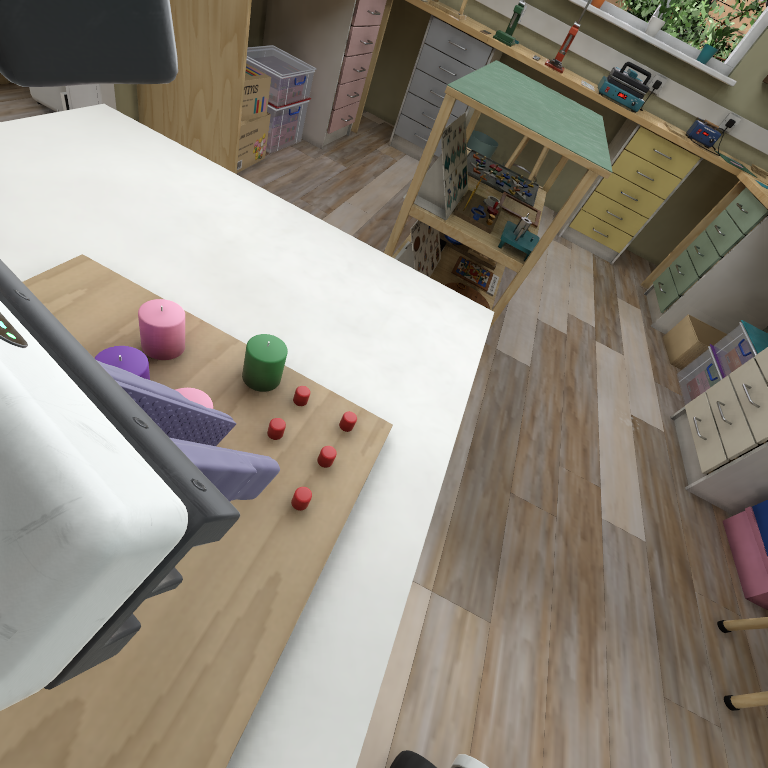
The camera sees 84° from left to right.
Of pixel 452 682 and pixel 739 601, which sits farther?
pixel 739 601

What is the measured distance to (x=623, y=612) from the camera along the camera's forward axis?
4.362 feet

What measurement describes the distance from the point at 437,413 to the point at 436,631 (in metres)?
0.879

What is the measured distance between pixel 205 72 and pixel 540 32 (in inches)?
97.28

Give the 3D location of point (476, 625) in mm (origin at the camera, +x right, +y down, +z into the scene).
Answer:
(252, 657, 1149)

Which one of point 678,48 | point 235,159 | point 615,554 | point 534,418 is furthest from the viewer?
point 678,48

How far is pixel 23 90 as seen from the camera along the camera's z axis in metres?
2.067

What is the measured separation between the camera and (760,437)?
1.589m

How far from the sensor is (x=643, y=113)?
2843 millimetres

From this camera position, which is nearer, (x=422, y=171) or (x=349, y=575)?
(x=349, y=575)

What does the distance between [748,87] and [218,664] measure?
4148 millimetres

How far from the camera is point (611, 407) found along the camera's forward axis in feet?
6.663

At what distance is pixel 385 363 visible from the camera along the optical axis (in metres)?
0.503

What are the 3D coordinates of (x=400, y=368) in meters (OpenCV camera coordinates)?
(0.020, -0.019, 0.506)

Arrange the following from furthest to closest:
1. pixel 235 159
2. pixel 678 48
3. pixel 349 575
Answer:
pixel 678 48 > pixel 235 159 > pixel 349 575

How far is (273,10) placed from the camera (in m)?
2.416

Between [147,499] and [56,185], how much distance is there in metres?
0.610

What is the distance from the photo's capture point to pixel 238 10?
1.579 meters

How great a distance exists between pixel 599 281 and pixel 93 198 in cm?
313.4

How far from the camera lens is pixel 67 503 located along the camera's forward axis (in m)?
0.068

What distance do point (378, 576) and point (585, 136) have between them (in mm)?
1795

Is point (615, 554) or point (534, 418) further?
point (534, 418)

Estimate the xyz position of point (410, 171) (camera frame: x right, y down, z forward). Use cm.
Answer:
(19.5, -156.1, 310.0)
